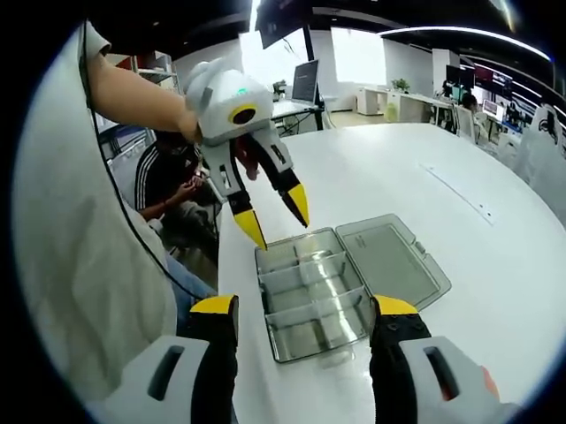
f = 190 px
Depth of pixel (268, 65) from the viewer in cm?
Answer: 296.2 cm.
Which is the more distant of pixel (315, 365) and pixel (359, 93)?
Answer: Pixel (359, 93).
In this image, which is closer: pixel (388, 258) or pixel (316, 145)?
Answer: Pixel (388, 258).
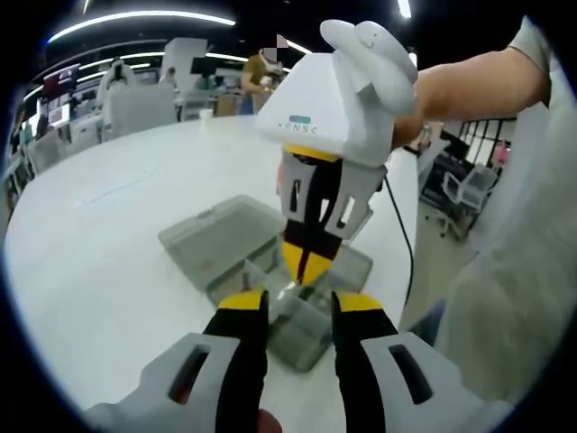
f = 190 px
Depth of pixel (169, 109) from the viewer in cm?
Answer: 93.7 cm.
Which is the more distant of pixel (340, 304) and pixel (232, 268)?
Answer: Pixel (232, 268).
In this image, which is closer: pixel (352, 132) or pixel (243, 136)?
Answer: Pixel (352, 132).
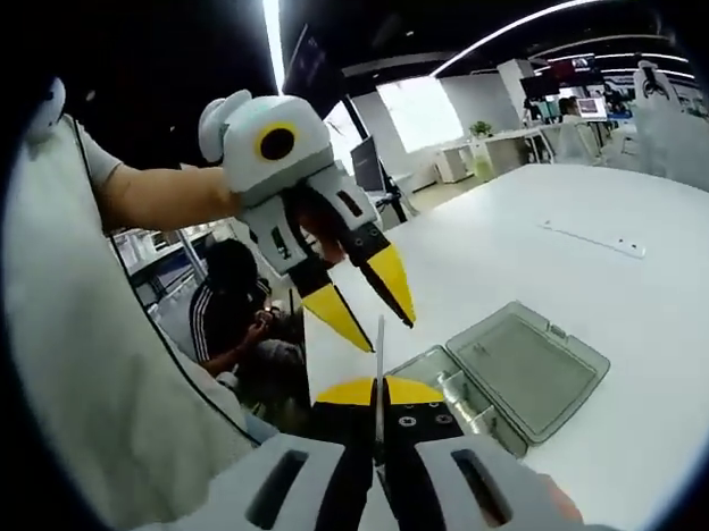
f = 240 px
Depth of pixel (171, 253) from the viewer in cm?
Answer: 155.4 cm.
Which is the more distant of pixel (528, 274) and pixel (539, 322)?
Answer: Pixel (528, 274).
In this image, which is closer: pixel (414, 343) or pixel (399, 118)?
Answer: Pixel (414, 343).
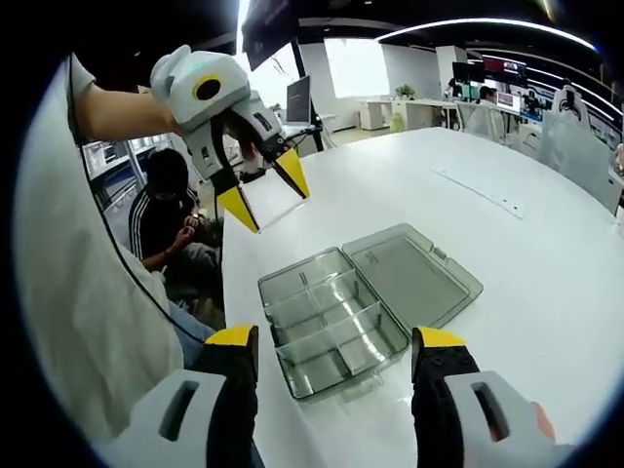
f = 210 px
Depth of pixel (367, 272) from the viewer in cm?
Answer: 25.9 cm.
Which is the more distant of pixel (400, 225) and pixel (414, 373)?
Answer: Pixel (400, 225).
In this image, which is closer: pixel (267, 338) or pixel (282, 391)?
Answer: Pixel (282, 391).
